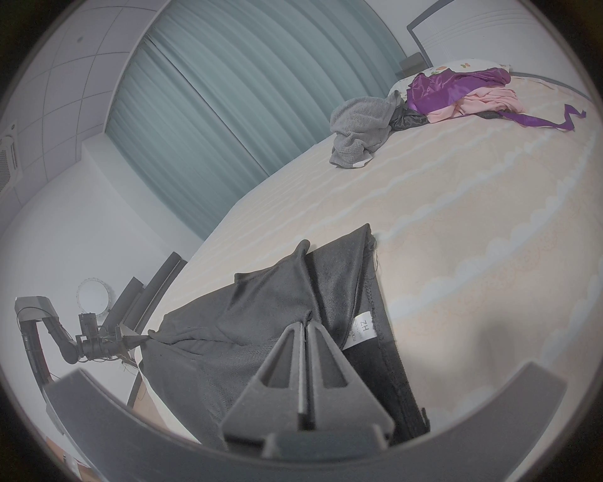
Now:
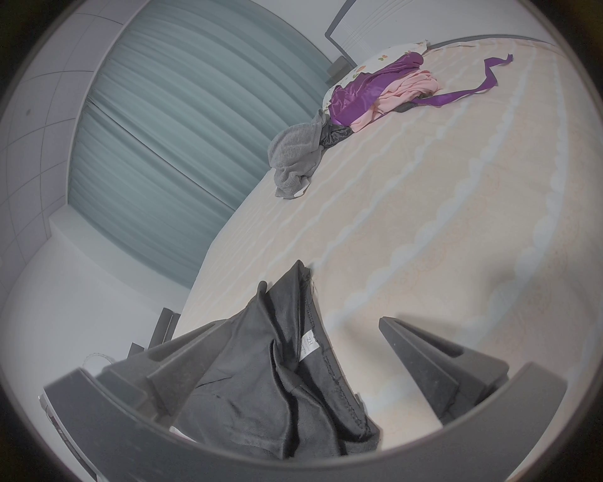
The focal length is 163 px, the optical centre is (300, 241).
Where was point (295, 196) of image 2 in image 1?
[354, 166]
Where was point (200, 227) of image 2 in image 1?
[230, 183]
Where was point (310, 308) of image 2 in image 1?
[371, 284]
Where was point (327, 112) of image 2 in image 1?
[403, 95]
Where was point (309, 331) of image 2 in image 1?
[366, 313]
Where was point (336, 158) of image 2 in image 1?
[409, 141]
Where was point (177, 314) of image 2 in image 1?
[184, 261]
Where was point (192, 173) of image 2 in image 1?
[237, 127]
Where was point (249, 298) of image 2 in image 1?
[280, 256]
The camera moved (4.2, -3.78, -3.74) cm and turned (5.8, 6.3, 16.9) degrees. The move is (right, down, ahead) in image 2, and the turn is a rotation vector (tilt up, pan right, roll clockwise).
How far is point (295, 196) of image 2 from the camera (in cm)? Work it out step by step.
Same point in image 1: (354, 166)
Lens distortion: too large to triangulate
Depth by eye ≈ 36.3 cm
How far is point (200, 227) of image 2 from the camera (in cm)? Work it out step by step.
Same point in image 1: (230, 183)
Lens distortion: too large to triangulate
Depth by eye ≈ 167.4 cm
